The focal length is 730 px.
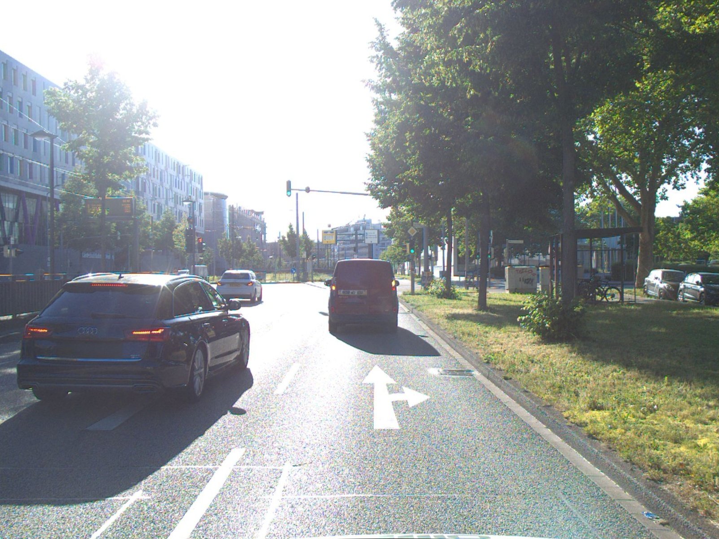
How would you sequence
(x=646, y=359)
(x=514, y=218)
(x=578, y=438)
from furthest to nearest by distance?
(x=514, y=218)
(x=646, y=359)
(x=578, y=438)

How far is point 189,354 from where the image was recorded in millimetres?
8207

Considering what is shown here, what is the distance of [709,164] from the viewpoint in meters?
29.4

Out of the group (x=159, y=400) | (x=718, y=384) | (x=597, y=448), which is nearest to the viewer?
(x=597, y=448)

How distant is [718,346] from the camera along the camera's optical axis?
12.1 metres

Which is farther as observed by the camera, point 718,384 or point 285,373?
point 285,373

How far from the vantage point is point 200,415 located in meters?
8.17

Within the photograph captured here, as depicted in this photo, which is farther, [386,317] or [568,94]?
[386,317]

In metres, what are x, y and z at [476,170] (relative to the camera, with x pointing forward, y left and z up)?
(19.75, -3.19, 2.59)

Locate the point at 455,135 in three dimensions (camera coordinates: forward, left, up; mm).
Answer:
(20722, -2756, 3670)

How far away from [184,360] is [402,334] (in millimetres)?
10989

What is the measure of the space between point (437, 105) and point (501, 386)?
1531 cm

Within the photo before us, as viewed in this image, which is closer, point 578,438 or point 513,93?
point 578,438

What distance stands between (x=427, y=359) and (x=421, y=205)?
22.9m

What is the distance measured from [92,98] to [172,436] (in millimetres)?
19357

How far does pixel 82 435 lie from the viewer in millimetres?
7277

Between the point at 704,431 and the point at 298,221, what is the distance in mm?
72575

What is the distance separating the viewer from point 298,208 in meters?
78.0

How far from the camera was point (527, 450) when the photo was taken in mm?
6545

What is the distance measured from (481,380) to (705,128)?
2293 cm

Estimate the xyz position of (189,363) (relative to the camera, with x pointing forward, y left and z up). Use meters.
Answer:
(8.28, 1.91, -1.01)

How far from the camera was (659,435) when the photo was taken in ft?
20.5

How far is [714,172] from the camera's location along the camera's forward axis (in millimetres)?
29879
